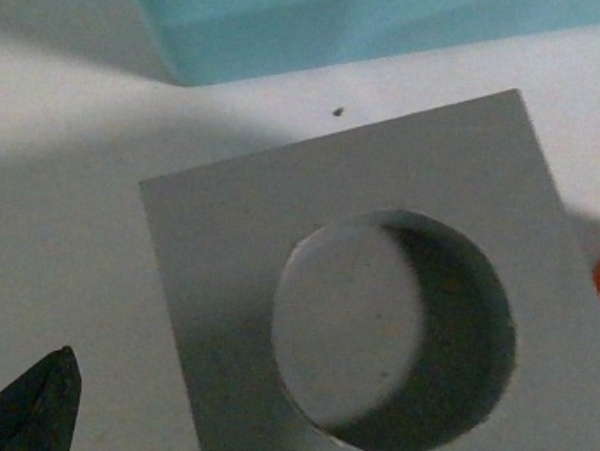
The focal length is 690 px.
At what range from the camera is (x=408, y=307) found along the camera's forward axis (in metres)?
0.160

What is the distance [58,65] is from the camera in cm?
24.1

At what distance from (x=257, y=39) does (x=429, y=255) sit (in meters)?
0.091

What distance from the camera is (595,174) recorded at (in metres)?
0.241

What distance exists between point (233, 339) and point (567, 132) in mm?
159

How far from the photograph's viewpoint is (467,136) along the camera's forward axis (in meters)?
0.155

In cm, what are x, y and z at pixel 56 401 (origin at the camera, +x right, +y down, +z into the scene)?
(-3.3, 2.4, 9.2)

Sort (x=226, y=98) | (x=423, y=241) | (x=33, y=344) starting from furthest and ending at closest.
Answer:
(x=226, y=98) > (x=33, y=344) > (x=423, y=241)

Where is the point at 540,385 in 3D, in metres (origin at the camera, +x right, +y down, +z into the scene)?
(0.049, 0.033, 0.143)

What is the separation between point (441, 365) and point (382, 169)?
0.045 metres

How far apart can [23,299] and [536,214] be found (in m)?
0.160

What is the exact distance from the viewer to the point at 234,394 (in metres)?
0.138

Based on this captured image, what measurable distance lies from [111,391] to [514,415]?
0.420 ft

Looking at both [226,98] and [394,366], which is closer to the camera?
[394,366]

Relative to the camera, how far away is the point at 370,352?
15.7cm

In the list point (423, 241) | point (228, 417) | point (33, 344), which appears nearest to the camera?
point (228, 417)

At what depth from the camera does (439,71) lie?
247mm

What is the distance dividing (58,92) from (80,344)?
0.287ft

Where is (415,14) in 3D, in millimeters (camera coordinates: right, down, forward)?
(35, -65, 212)

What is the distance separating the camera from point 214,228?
0.147 m

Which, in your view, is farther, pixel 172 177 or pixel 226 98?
pixel 226 98

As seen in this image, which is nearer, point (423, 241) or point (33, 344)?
point (423, 241)

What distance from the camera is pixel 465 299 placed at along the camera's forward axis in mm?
155
